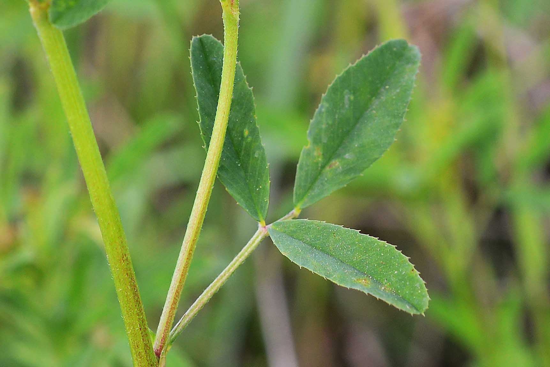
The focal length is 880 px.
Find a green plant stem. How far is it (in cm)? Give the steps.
Location: (222, 278)
Opposite edges: (166, 347), (295, 209)
Size in pixels = sqrt((295 - 166)^2 + (347 - 209)^2) = 189 px
Actual size: about 2.0 cm
Depth = focal length * actual size / size in pixels = 880 * 2.0 / 189 = 9.3 cm
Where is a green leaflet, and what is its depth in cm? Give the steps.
Location: (240, 128)
Opposite edges: (200, 36), (262, 219)
Size in pixels = sqrt((262 - 200)^2 + (219 - 36)^2) = 193 px
Actual size: about 2.2 cm
Depth = focal length * actual size / size in pixels = 880 * 2.2 / 193 = 10.0 cm
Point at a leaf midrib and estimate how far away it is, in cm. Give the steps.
Location: (347, 133)
Opposite edges: (296, 207), (403, 54)
Size in pixels = sqrt((403 - 296)^2 + (207 - 54)^2) = 187 px
Actual size: about 2.3 cm
Depth = focal length * actual size / size in pixels = 880 * 2.3 / 187 = 10.8 cm
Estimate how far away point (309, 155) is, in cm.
10.8
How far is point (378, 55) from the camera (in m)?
0.107
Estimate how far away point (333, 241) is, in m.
0.099
